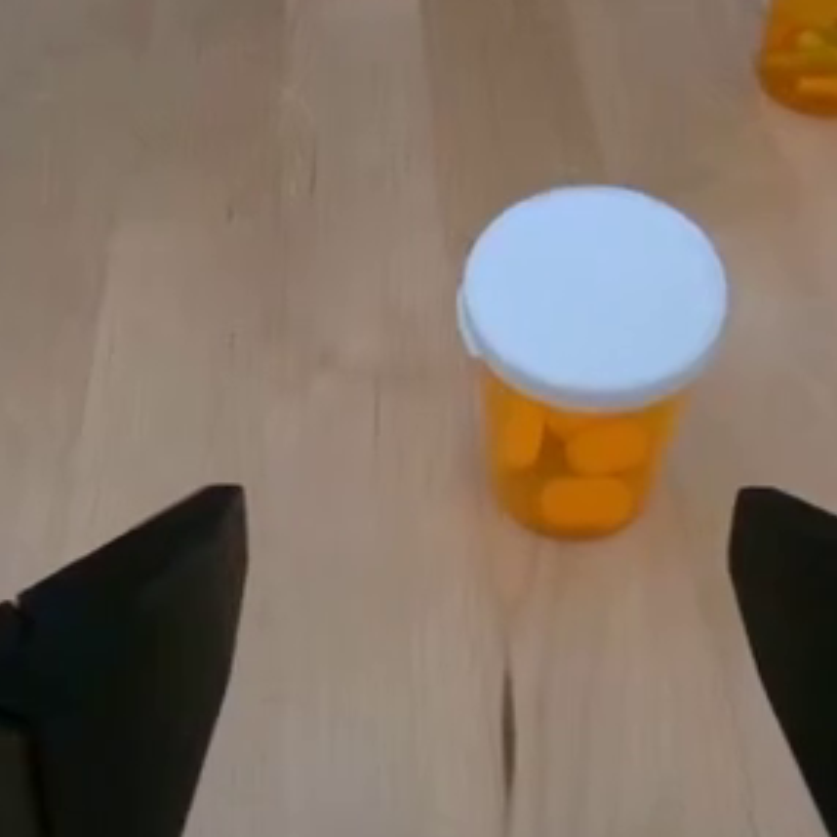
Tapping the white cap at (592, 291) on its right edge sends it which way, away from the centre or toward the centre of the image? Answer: toward the centre
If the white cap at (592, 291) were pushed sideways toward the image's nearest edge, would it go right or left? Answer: right
